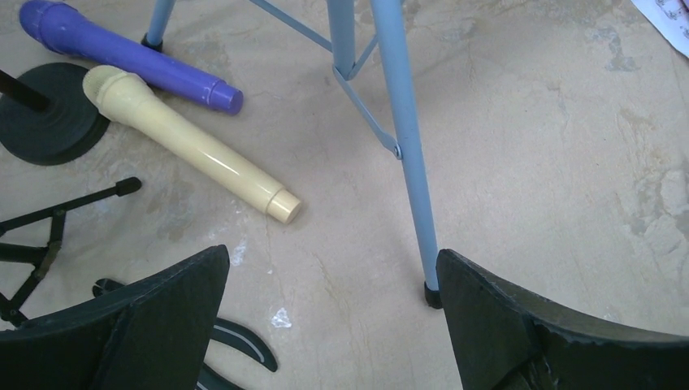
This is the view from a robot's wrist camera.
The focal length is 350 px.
Determine which of the purple microphone at pixel [54, 22] and the tan microphone at pixel [118, 93] is closer to the gripper's fingertips and name it.
A. the purple microphone B. the tan microphone
Answer: B
With fingertips that can travel 80 centimetres in a straight line, would the gripper fail to reach the round-base mic holder at pixel [54, 125]?
A. No B. Yes
Answer: A
